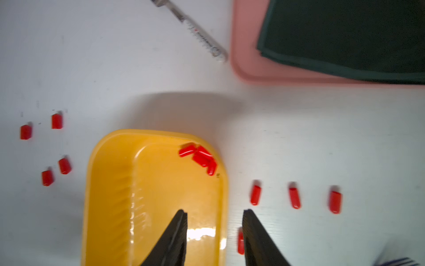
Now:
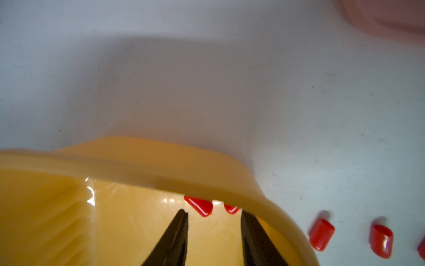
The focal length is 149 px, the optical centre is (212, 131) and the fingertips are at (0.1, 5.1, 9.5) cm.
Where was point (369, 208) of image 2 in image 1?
[284, 178]
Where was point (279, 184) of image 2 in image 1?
[230, 163]
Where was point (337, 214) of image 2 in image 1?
[265, 182]
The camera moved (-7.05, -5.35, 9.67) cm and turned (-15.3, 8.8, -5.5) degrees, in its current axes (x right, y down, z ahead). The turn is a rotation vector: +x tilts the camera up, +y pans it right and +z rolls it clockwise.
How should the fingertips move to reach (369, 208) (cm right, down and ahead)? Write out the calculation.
Match in image 1: (284, 178)
Lens distortion: small
Corrected for the turn = (284, 178) rotated by (15.3, -8.8, 5.5) degrees = (252, 140)
Disparity in x = 252 - 369 = -117 px
Pixels from centre = 252 - 212 = 40 px
Depth = (focal length * move right - pixels from centre * move ahead) / disparity = (149 * (-7.05) - 40 * 9.67) / (-117) = (-1050.45 - 386.8) / (-117) = -1437.25 / (-117) = 12.3 cm
Right of the camera: about 13.0 cm
Down from the camera: about 5.9 cm
Offset = (right, down, depth) - fingertips = (13.0, 5.9, 12.3) - (0.1, 5.1, 9.5) = (12.9, 0.8, 2.8) cm
Between the fingers? no
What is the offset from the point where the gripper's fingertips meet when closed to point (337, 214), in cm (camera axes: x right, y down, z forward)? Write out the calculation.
Match in image 1: (265, 182)
Lens distortion: small
Corrected for the turn = (265, 182) rotated by (15.3, -8.8, 5.5) degrees = (235, 143)
Disparity in x = 235 - 337 = -102 px
Pixels from centre = 235 - 212 = 23 px
Depth = (focal length * move right - pixels from centre * move ahead) / disparity = (149 * (-7.05) - 23 * 9.67) / (-102) = (-1050.45 - 222.41) / (-102) = -1272.86 / (-102) = 12.5 cm
Right of the camera: about 10.5 cm
Down from the camera: about 6.4 cm
Offset = (right, down, depth) - fingertips = (10.5, 6.4, 12.5) - (0.1, 5.1, 9.5) = (10.4, 1.3, 3.0) cm
Between the fingers? no
